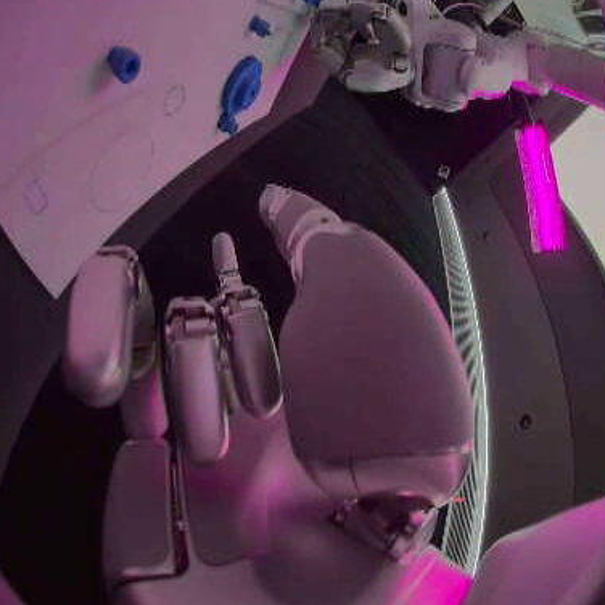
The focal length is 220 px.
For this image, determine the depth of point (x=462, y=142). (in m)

Estimated at 1.88 metres.

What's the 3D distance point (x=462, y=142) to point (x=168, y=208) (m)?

roughly 2.98 metres

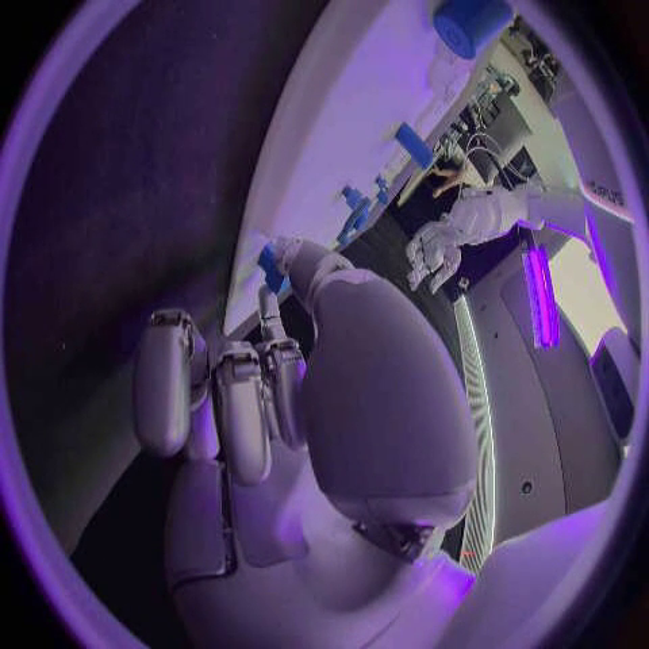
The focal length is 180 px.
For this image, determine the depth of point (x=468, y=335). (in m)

Estimated at 1.85 metres.

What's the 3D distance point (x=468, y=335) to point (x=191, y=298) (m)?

roughly 2.63 metres

